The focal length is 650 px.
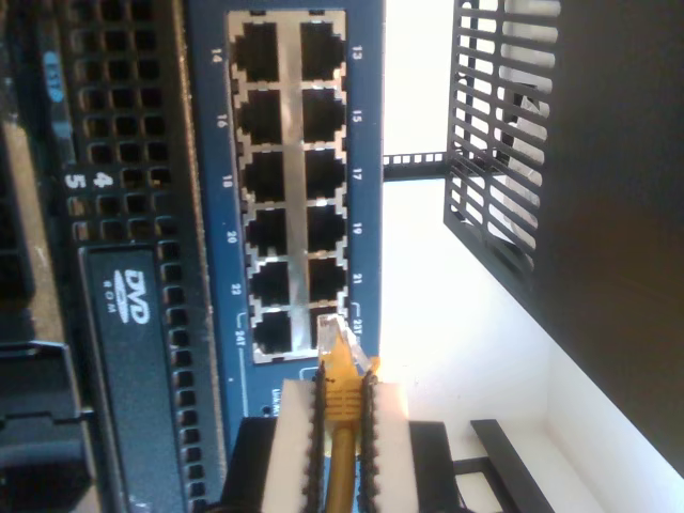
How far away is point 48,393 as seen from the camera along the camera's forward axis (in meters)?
0.155

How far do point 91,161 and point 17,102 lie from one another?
0.058ft

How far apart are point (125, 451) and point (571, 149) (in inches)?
11.92

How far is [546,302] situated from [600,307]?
6.7cm

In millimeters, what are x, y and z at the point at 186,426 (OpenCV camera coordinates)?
(-42, 44, 167)

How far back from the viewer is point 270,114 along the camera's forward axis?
0.499 feet

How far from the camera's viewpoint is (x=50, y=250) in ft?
0.473

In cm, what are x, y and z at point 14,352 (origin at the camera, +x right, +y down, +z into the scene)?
(-7.6, 2.2, 14.8)

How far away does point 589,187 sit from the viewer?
36.1 cm

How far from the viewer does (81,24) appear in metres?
0.129

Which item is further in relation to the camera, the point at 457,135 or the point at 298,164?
the point at 457,135

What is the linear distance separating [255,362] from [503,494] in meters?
3.552

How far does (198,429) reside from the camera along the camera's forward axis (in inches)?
6.64

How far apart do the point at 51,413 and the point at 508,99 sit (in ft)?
1.278

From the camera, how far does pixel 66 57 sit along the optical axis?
0.426 ft

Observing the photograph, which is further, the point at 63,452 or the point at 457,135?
the point at 457,135

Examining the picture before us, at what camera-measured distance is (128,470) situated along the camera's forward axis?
0.168 m

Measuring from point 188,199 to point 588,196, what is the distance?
275mm

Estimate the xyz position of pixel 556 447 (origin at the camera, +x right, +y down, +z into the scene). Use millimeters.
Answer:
(1195, 1120, 3799)

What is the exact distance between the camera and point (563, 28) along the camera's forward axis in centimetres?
37.7
